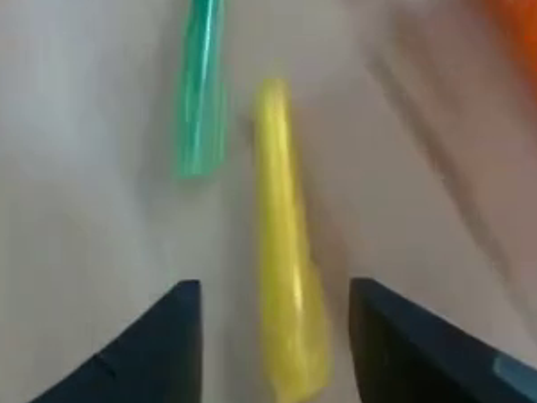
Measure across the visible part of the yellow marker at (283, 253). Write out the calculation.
Actual span: about 8.5 cm
Endpoints: (260, 93), (304, 400)
Apparent span = sqrt((304 - 260)^2 + (400 - 93)^2) = 310 px
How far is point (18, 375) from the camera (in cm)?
14.4
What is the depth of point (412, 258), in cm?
15.4
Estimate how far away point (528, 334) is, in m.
0.145
